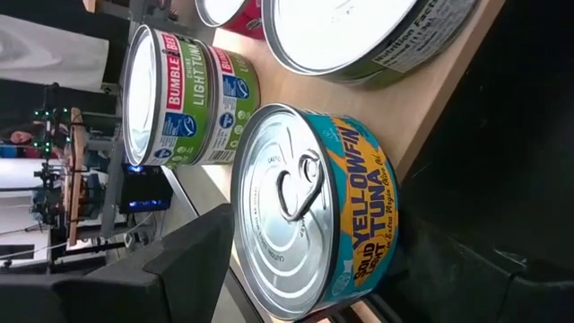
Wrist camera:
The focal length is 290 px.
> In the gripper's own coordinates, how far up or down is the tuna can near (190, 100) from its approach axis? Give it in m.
Go 0.034 m up.
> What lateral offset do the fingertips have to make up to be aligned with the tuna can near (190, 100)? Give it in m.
Approximately 0.065 m to the left.
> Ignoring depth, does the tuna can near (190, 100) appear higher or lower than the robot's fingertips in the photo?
The tuna can near (190, 100) is higher in the photo.
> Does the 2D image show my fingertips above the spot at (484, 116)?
No.
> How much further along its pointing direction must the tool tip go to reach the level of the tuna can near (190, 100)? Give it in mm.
66 mm along the approach axis.
